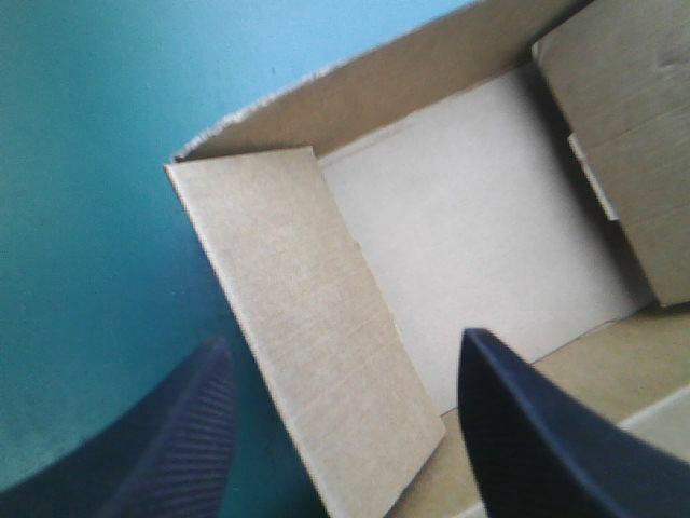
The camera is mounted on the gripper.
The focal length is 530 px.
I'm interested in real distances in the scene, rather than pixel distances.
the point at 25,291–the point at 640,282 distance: 394 mm
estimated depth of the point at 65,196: 340 mm
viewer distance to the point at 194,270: 340 mm
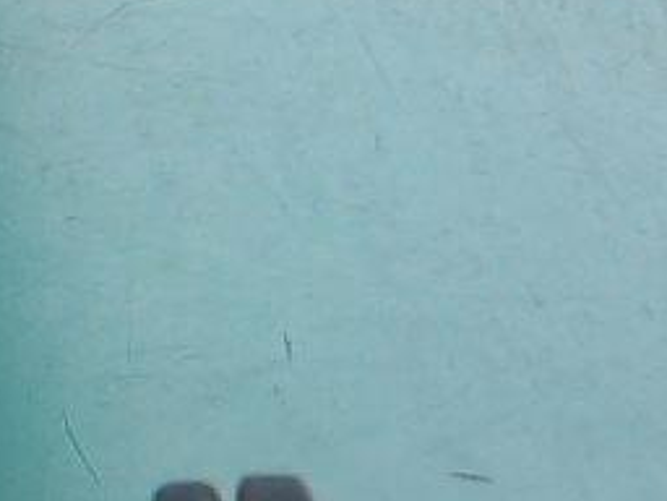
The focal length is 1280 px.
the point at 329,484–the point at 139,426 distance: 45 mm
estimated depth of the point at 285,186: 336 mm
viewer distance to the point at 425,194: 340 mm
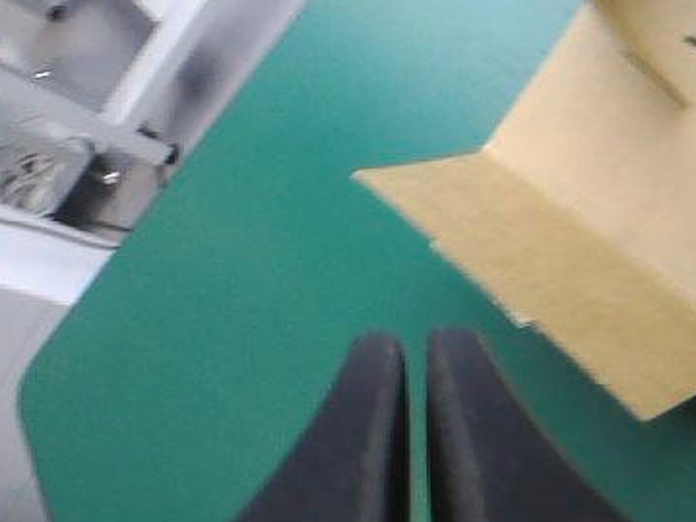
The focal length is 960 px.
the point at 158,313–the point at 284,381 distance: 163 mm
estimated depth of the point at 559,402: 492 mm
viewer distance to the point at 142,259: 793 mm
